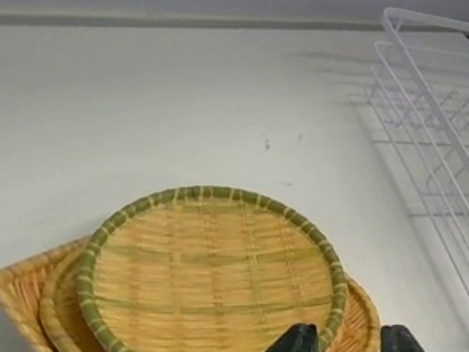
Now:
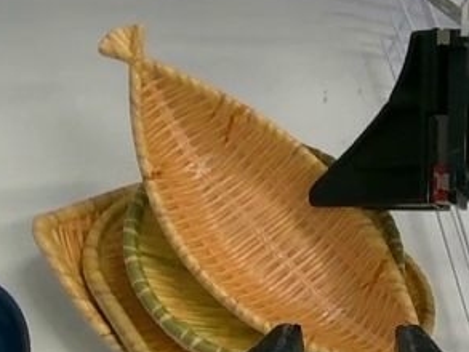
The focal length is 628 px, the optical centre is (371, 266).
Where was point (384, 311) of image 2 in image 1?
[334, 329]
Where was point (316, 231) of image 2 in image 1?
[265, 260]
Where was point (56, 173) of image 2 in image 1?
[11, 232]
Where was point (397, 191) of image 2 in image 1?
moved
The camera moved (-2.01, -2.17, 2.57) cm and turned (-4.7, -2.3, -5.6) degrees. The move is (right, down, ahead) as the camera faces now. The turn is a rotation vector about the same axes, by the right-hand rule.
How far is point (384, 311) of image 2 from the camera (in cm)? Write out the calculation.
Match in image 1: (334, 329)
Lens distortion: small
Without the rotation = (334, 329) rotated by (4.7, 2.3, 5.6) degrees = (356, 275)
Shift in y = 275 - 311 = -36 px
Pixels from centre = 275 - 266 = 9 px
Depth = (focal length * move down - pixels from centre * move ahead) / shift = (628 * (-2.17) - 9 * 2.57) / (-36) = (-1362.76 - 23.13) / (-36) = -1385.89 / (-36) = 38.5 cm
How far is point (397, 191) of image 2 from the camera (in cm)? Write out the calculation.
Match in image 1: it moved, so can't triangulate
Estimated depth: about 35.9 cm
